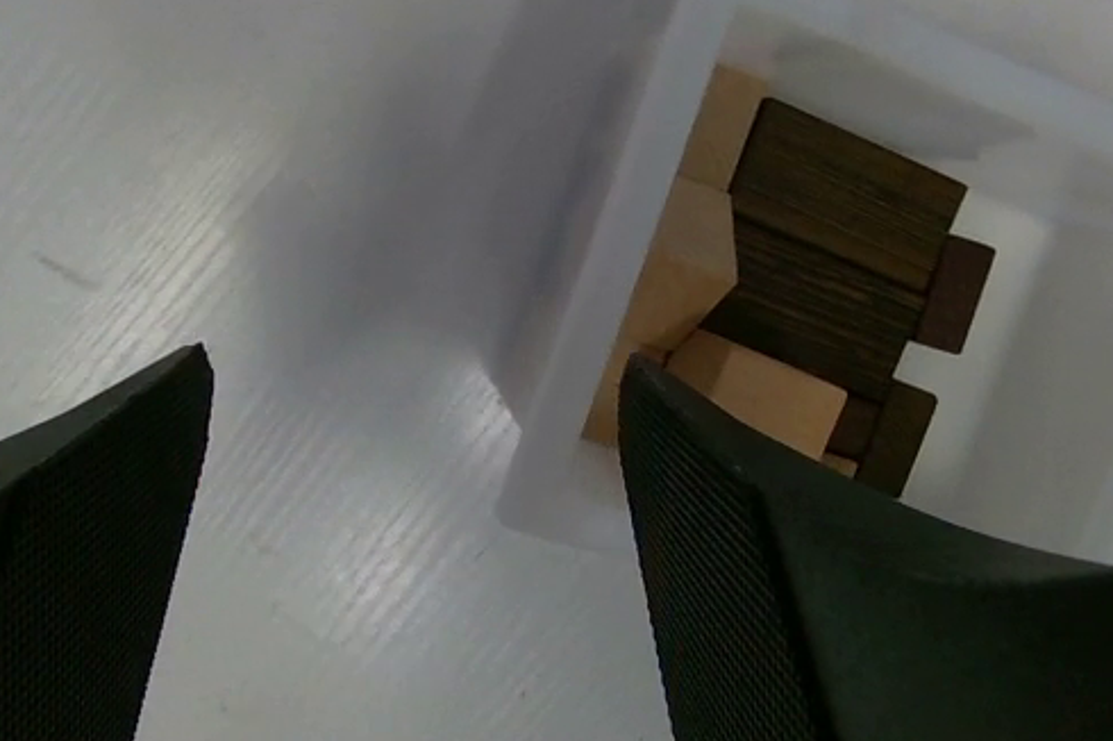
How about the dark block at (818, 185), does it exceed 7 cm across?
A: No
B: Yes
A
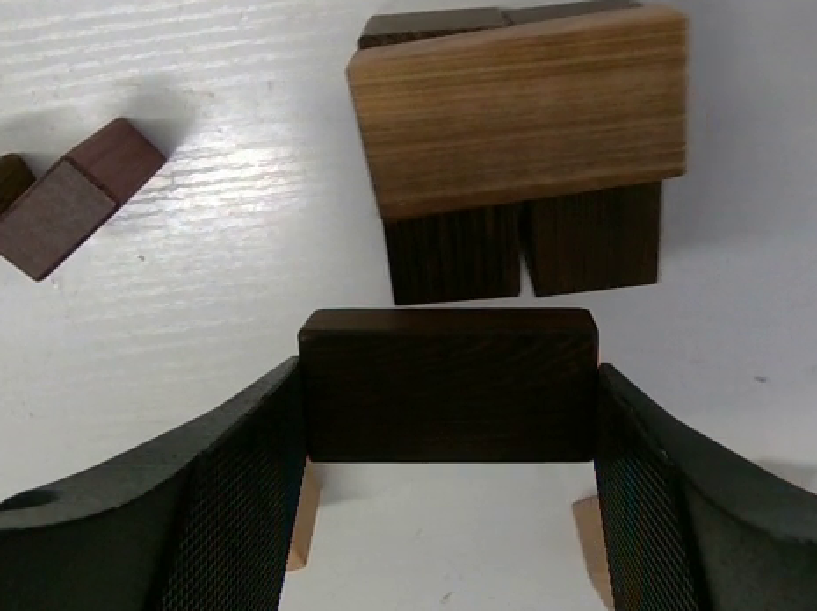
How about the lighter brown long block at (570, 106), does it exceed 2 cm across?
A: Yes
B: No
A
